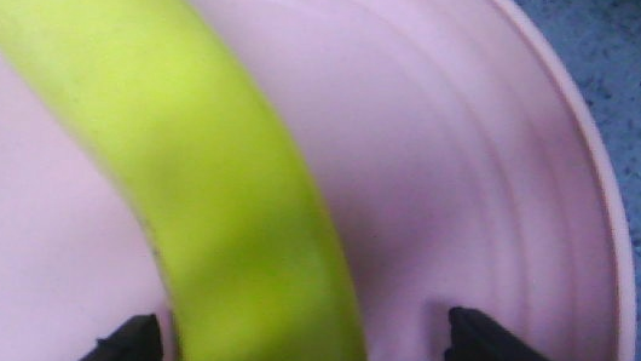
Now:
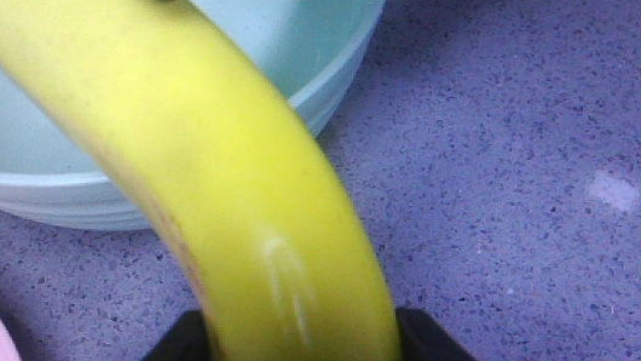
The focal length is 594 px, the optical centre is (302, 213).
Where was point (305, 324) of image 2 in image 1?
moved
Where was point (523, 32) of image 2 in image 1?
out of view
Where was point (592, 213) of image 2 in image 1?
out of view
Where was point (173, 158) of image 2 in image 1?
moved
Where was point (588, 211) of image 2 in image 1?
out of view
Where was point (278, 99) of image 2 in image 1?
moved
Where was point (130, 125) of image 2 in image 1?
moved
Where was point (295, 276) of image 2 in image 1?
moved
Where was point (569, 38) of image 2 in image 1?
out of view
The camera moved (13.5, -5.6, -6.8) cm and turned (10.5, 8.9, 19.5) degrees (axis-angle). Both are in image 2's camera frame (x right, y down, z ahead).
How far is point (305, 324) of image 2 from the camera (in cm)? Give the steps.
Match in image 1: it moved, so can't triangulate
Depth ≈ 8.9 cm
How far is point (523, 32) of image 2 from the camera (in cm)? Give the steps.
Match in image 1: out of view, so can't triangulate
Depth ≈ 30.7 cm
